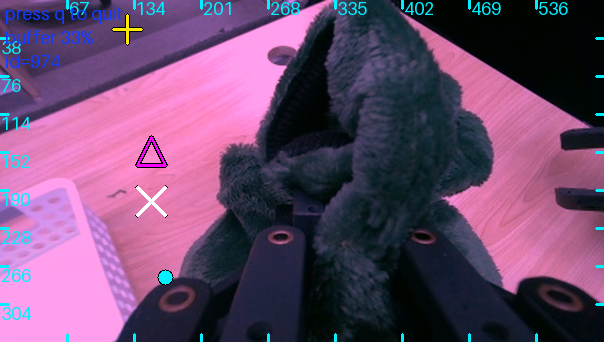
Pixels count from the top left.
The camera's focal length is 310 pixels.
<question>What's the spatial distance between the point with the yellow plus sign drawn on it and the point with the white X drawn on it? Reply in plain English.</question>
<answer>Looks like 147.4 centimeters.</answer>
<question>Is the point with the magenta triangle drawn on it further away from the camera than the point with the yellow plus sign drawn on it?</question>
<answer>no</answer>
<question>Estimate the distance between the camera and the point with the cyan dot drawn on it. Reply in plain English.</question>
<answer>That's 29.9 centimeters.</answer>
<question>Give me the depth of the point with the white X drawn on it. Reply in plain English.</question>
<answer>Roughly 34.2 centimeters.</answer>
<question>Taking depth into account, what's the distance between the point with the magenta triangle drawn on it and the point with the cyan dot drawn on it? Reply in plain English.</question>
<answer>I get 15.9 centimeters.</answer>
